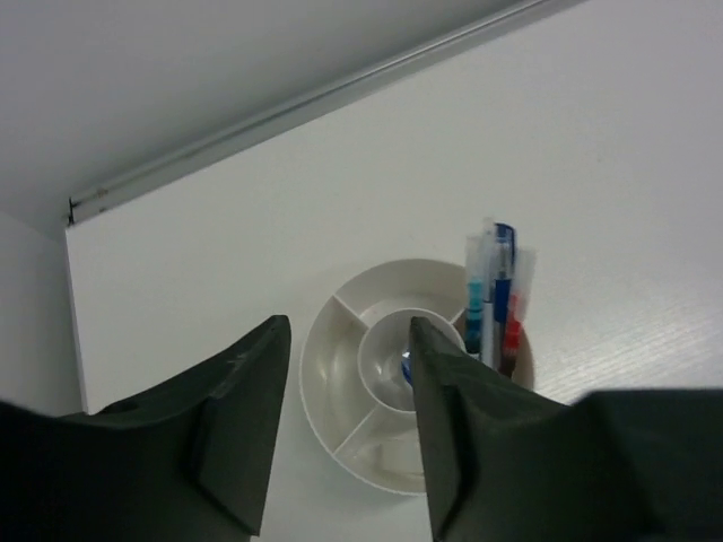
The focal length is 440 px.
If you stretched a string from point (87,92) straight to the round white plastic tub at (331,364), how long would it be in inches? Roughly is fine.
15 in

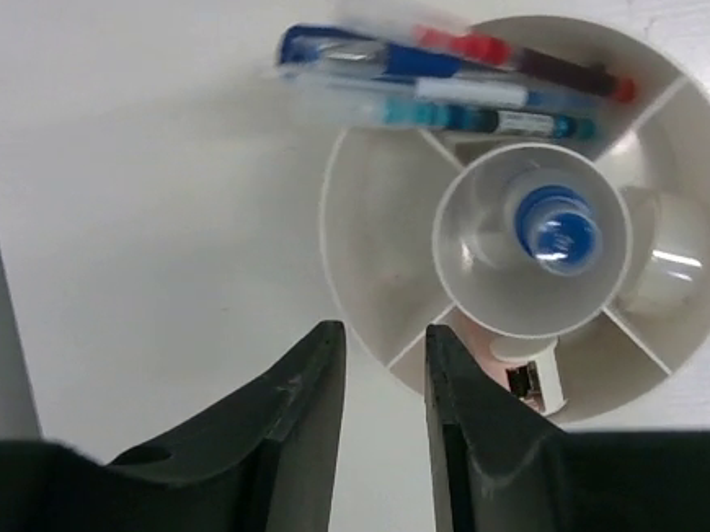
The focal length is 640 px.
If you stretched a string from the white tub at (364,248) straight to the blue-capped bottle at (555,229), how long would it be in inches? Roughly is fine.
4 in

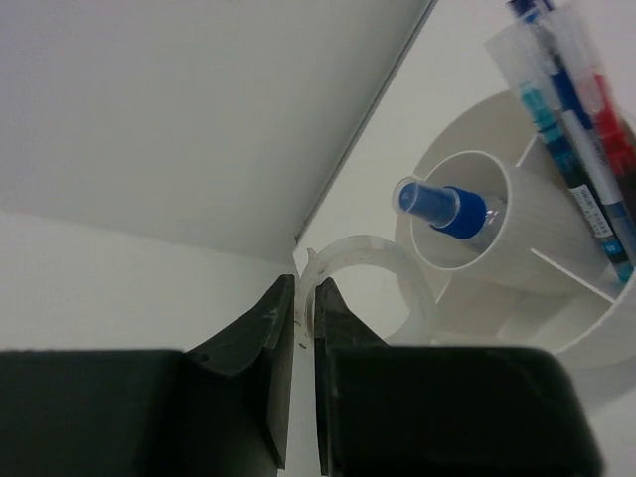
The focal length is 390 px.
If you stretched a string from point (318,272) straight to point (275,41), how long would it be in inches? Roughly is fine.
17 in

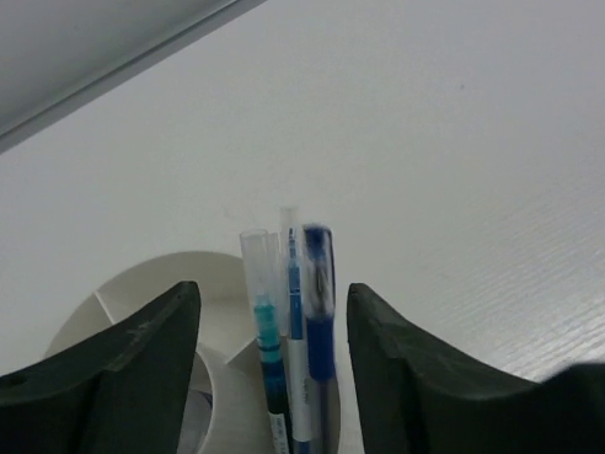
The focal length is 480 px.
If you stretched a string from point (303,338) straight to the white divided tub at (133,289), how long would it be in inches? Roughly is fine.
4 in

